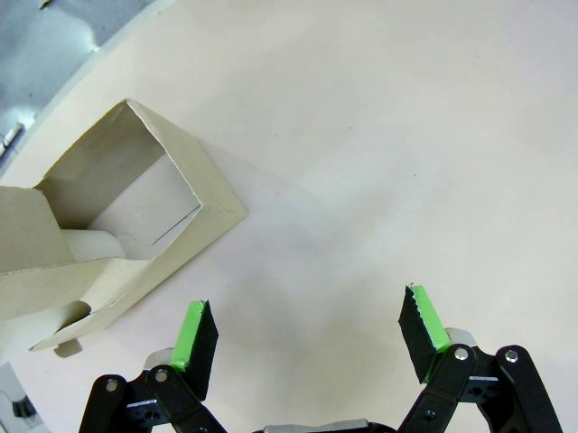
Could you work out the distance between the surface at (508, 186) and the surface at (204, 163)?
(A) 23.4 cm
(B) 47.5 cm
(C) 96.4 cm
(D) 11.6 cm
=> A
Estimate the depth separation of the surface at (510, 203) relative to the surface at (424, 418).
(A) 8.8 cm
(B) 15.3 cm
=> B
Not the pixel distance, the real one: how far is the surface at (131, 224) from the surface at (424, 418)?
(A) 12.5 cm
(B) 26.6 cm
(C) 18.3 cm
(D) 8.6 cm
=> B
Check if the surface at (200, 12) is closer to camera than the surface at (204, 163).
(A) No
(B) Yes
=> A
